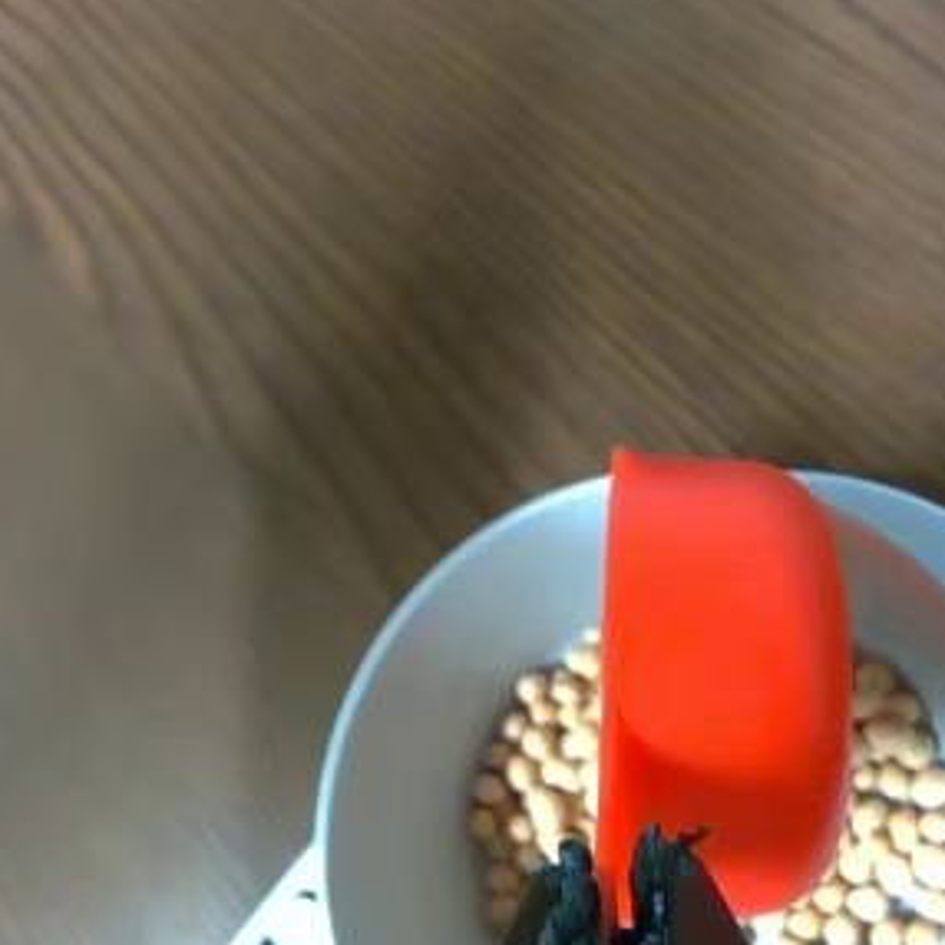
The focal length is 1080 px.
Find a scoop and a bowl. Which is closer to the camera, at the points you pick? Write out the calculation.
Scoop: pixel (725, 603), depth ≈ 13.1 cm
Bowl: pixel (490, 616), depth ≈ 20.1 cm
Compare the depths: 13.1 < 20.1
Closer: scoop
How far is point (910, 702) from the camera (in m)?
0.20
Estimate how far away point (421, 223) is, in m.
0.32
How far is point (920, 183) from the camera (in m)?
0.27
